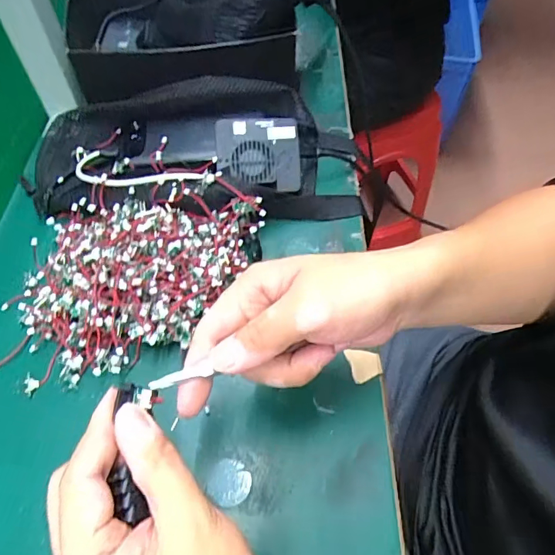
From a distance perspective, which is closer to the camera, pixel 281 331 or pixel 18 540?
pixel 281 331

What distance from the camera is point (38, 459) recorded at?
0.307 meters

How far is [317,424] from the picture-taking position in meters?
0.328

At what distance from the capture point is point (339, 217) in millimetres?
429

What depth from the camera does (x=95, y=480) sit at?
208mm

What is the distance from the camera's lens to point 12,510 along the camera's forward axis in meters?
0.290

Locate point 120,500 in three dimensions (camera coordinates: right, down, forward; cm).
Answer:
(-7.5, 10.6, 21.2)

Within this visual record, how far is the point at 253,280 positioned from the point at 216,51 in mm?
285

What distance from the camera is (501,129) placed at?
5.264 feet

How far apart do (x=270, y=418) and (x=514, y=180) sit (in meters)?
1.797

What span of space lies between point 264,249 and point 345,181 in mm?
121

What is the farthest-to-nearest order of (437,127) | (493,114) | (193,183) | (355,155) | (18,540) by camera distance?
(493,114)
(437,127)
(355,155)
(193,183)
(18,540)

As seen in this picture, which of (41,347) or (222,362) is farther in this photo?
(41,347)

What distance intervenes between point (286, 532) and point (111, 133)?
0.401 m

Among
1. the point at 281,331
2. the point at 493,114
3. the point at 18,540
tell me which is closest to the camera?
the point at 281,331

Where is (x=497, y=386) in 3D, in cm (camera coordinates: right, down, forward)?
(18.8, 9.4, 38.1)

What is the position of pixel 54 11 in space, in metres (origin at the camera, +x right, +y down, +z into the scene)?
(-0.218, -0.260, 0.435)

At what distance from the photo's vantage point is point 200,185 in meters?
0.387

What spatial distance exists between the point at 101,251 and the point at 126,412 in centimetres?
14.6

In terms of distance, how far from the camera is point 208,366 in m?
0.249

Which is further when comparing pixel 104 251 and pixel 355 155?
pixel 355 155

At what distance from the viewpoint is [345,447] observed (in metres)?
0.320

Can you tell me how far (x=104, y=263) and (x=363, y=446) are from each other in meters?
0.232
